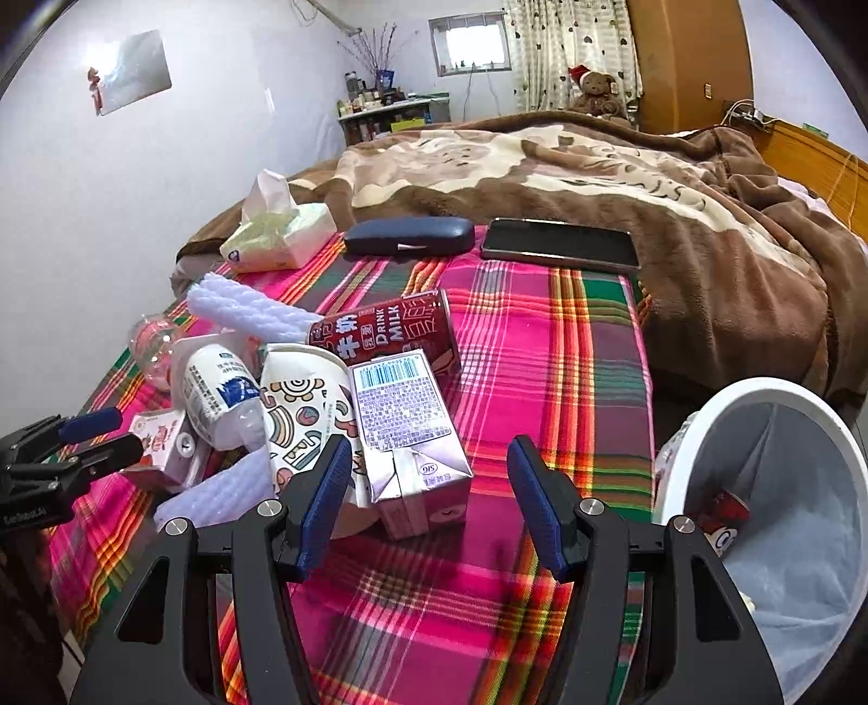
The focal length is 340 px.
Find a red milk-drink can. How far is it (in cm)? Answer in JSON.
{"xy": [414, 321], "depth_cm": 17.7}
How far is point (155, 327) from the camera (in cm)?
23.0
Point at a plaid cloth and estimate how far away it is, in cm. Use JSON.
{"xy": [465, 603], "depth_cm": 11.5}
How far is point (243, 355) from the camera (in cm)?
19.5
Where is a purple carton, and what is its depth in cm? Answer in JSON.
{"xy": [420, 473], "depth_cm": 11.1}
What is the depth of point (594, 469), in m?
0.148
